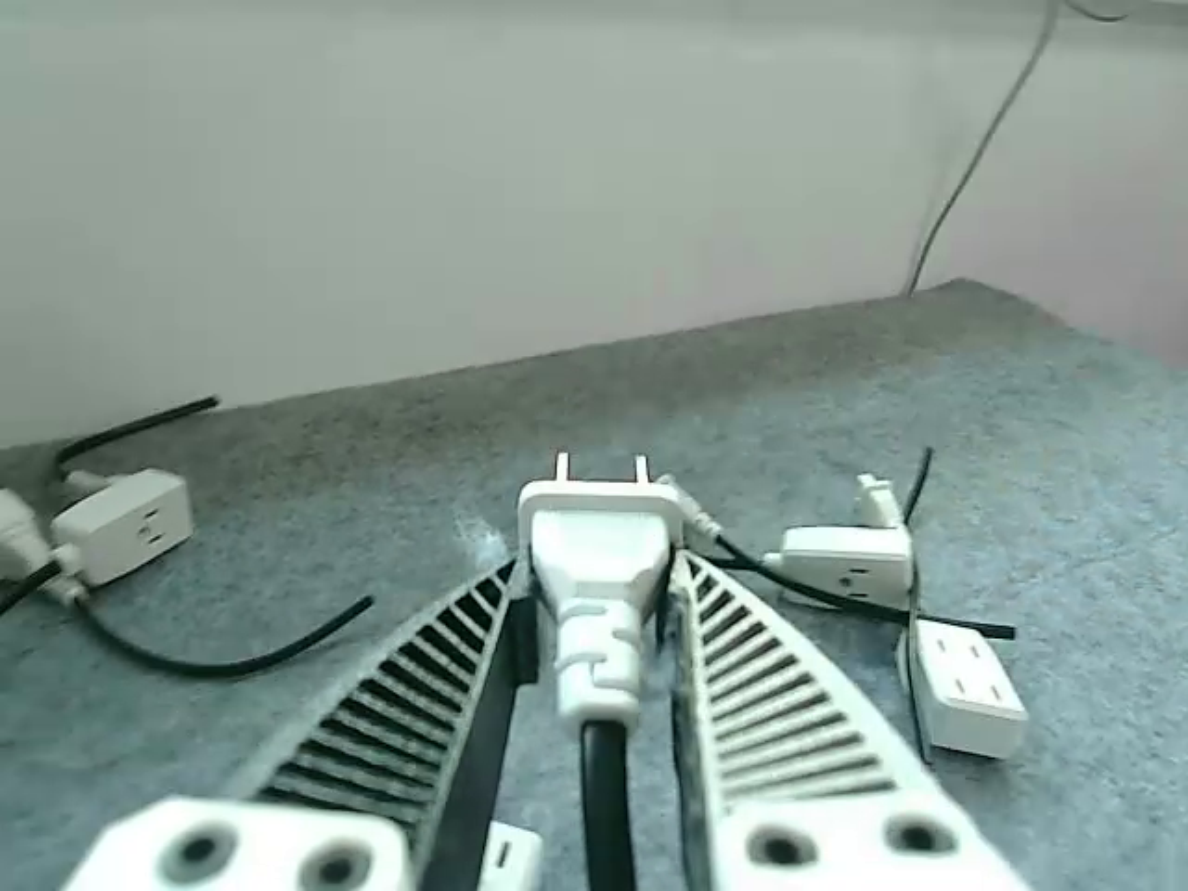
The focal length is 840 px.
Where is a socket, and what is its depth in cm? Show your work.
Pixel: (966, 682)
Edge pixels: (917, 688), (1013, 691)
Size in the image = √((1013 − 917)² + (691 − 688)²) = 96 px
Real size ≈ 3.1 cm
Depth = focal length × real size ÷ size in the image = 840 × 3.1 ÷ 96 = 27.1 cm
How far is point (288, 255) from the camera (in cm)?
44.1
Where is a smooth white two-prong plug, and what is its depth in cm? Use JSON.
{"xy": [591, 620], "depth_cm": 12.1}
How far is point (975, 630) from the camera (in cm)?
32.0
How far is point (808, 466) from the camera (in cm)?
45.1
